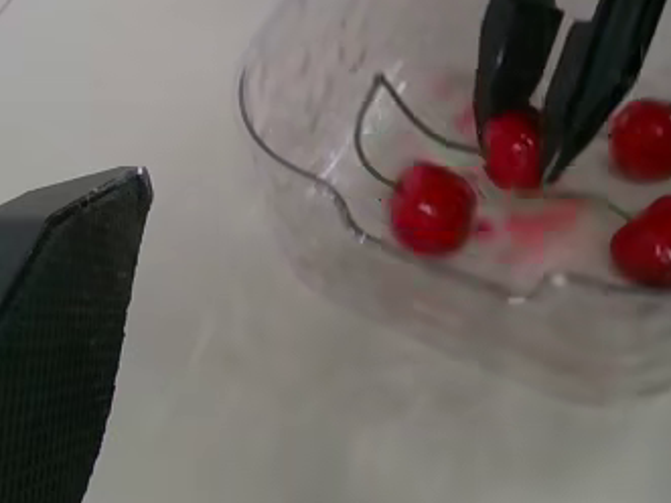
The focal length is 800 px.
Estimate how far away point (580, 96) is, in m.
0.23
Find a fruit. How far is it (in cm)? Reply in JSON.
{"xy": [657, 138], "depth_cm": 25.8}
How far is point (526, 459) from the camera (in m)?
0.21
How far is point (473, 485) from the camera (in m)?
0.21
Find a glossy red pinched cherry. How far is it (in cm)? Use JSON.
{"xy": [432, 203], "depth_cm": 24.7}
